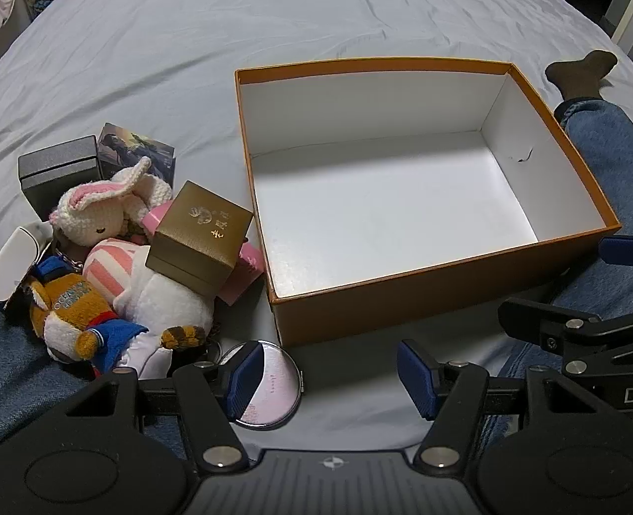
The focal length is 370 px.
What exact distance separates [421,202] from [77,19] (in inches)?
34.71

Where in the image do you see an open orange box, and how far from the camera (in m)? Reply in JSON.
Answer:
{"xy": [435, 278], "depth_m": 0.228}

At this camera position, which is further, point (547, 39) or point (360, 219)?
point (547, 39)

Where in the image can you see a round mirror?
(271, 390)

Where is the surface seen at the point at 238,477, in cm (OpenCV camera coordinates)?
(-1.4, 3.8, 5.6)

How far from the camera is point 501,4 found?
0.70m

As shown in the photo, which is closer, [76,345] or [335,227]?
[76,345]

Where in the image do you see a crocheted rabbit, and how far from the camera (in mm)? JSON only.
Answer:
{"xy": [97, 216], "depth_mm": 252}

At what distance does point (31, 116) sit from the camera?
43.6 centimetres

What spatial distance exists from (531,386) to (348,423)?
8.49 inches

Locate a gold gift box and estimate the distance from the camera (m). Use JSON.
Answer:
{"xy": [201, 236], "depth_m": 0.234}

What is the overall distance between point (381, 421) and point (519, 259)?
162 mm

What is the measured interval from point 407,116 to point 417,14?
39.6 cm

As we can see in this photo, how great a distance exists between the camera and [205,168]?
0.39 meters

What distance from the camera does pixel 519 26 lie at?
0.64 meters

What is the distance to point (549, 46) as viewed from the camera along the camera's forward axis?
2.005 ft

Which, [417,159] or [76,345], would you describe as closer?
[76,345]

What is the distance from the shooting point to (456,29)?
586 mm

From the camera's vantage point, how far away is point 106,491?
4.5 centimetres

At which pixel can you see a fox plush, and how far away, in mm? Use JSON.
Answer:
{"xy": [72, 310], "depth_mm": 197}

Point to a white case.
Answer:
(15, 255)

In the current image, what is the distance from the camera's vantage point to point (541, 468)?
0.05m

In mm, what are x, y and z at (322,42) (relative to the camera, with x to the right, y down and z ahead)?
(5, -342, 520)
